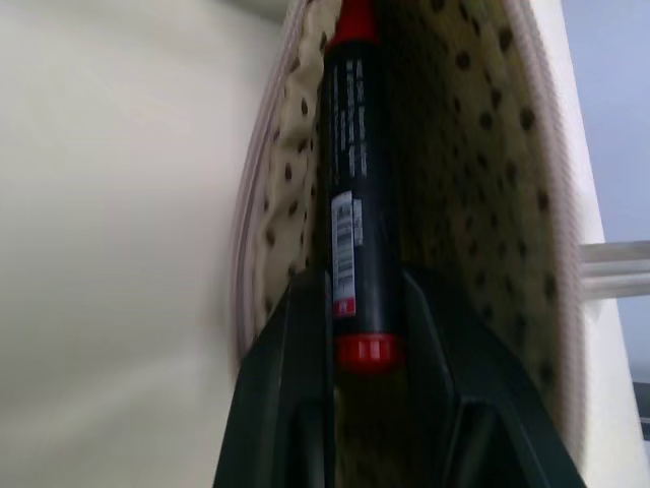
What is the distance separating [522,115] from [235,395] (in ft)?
0.254

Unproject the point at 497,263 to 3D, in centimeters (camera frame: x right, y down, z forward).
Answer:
(3.9, 0.4, 8.8)

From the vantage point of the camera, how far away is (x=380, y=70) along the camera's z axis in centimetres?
11.2

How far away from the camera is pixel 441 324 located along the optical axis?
2.82 inches

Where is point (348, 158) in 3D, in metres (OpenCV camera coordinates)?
(0.008, -0.023, 0.106)

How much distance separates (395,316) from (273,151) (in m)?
0.051

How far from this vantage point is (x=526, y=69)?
0.079 meters

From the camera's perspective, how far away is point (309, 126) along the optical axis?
111mm

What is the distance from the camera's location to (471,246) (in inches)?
3.91

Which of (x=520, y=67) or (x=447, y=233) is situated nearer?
(x=520, y=67)

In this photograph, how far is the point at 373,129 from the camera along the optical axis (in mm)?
108

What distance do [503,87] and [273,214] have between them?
0.058 metres

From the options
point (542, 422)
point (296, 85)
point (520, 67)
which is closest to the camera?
point (542, 422)

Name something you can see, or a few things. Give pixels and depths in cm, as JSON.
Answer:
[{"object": "red marker", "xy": [358, 219], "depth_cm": 9.9}]

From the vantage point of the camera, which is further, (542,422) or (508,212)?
(508,212)

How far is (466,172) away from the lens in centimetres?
10.1

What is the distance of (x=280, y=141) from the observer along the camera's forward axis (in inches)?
4.05

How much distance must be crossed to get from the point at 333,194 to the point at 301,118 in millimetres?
23
